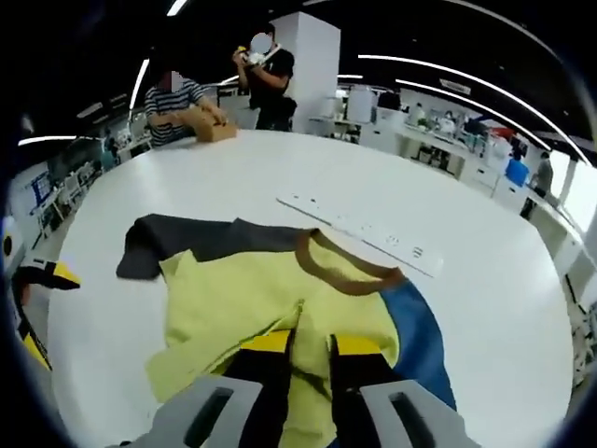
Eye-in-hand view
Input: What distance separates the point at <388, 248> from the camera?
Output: 263 mm
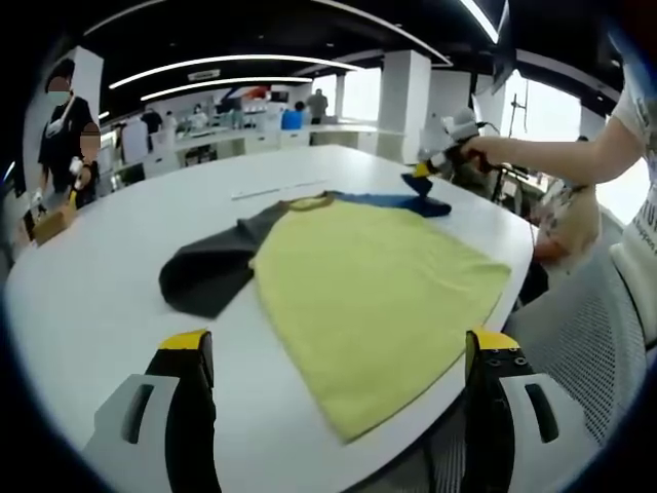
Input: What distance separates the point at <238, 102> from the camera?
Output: 4423 mm
